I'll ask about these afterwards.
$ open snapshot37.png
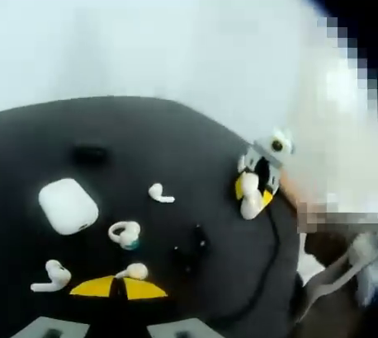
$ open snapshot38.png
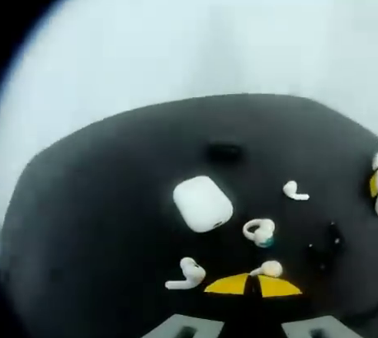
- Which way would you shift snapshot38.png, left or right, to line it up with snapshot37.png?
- left
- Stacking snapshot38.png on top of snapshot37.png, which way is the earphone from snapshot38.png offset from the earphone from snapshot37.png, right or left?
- right
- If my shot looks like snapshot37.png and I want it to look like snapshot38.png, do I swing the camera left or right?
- left
